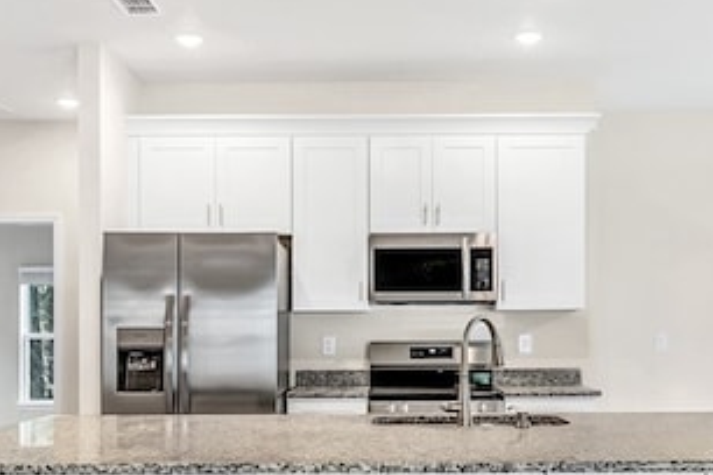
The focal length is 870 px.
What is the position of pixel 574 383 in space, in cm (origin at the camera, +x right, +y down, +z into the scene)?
(141, 94, 548)

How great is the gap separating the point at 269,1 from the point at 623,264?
310 centimetres

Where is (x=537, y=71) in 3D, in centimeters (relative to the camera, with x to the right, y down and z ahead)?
(105, -95, 512)

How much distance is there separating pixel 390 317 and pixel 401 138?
1.13m

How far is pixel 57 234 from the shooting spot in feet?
20.7

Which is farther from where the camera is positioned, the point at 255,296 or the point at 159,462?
the point at 255,296

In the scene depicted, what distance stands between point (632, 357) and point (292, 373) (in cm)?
230

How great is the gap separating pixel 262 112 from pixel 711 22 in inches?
102

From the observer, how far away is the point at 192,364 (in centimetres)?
447

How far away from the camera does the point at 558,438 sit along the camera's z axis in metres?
2.61

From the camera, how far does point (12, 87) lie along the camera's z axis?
5482 millimetres

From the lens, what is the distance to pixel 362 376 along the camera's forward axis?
5.42 meters

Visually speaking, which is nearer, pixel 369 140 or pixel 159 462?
pixel 159 462

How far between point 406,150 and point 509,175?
2.02 ft

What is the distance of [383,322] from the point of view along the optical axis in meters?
5.47

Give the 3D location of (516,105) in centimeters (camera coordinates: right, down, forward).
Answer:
(98, -79, 540)

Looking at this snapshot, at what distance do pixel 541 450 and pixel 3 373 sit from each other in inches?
256

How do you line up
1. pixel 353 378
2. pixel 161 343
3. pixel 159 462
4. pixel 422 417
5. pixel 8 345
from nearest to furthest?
1. pixel 159 462
2. pixel 422 417
3. pixel 161 343
4. pixel 353 378
5. pixel 8 345

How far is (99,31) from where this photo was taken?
4529 millimetres

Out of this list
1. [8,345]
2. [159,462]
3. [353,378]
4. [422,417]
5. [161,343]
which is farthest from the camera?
[8,345]

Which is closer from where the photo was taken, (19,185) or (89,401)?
(89,401)

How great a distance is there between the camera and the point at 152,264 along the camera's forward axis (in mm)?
4574

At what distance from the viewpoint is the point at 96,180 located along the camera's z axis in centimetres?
470
